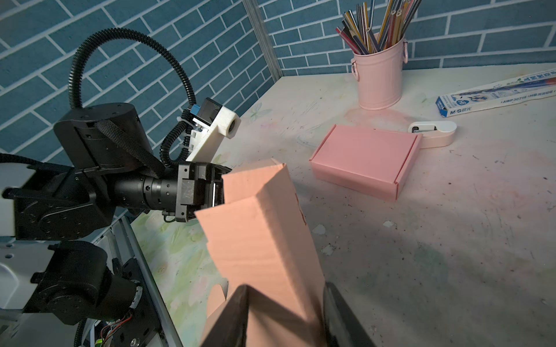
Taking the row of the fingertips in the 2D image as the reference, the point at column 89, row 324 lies below it.
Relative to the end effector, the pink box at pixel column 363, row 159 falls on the right.
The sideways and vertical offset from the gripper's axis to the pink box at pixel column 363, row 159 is 5.3 in to the right and 1.1 in down.
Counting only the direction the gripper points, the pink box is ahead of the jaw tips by 9.4 in.
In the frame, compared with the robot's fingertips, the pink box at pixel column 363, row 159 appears higher.
